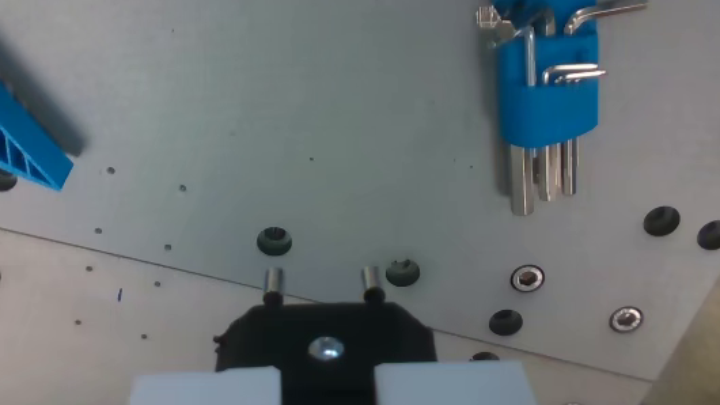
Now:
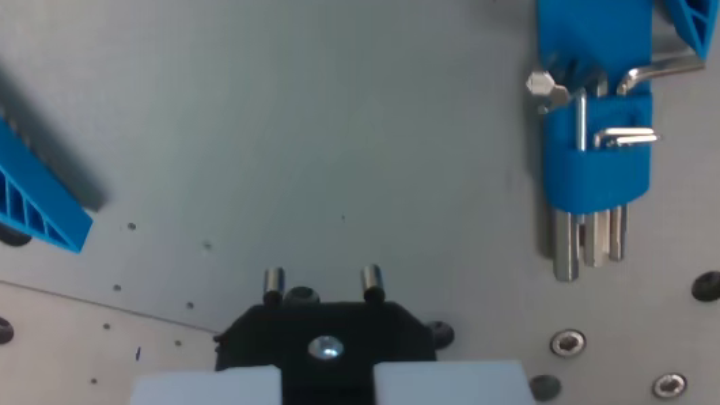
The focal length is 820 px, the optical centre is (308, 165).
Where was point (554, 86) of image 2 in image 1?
[500, 20]
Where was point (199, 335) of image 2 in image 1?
[177, 274]
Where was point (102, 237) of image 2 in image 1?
[82, 180]
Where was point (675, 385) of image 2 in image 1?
[632, 319]
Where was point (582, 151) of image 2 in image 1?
[532, 87]
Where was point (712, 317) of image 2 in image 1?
[665, 251]
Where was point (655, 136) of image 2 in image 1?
[601, 72]
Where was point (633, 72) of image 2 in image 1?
[580, 12]
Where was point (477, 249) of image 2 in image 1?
[439, 188]
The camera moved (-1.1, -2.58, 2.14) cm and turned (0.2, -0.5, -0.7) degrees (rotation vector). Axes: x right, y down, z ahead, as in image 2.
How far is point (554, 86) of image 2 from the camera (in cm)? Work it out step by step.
Match in image 1: (500, 20)
Lens distortion: small
With the camera's turn undone = (500, 20) rotated by (-0.2, 0.5, 0.7) degrees = (509, 25)
Parallax in y = 25 - 86 = -61 px
Pixels from centre = 25 - 165 = -140 px
Depth = (focal length · move down - pixels from centre · move ahead) / parallax = (820 · (-2.58) - (-140) · 2.14) / (-61) = (-2115.6 - (-299.6)) / (-61) = -1816 / (-61) = 29.8 cm
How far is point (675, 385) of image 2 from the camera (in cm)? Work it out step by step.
Match in image 1: (632, 319)
Lens distortion: small
With the camera's turn undone = (632, 319) rotated by (-0.2, 0.5, 0.7) degrees = (639, 327)
Parallax in y = 327 - 385 = -58 px
Pixels from centre = 327 - 165 = 162 px
Depth = (focal length · move down - pixels from centre · move ahead) / parallax = (820 · (-2.58) - 162 · 2.14) / (-58) = (-2115.6 - 346.68) / (-58) = -2462.28 / (-58) = 42.5 cm
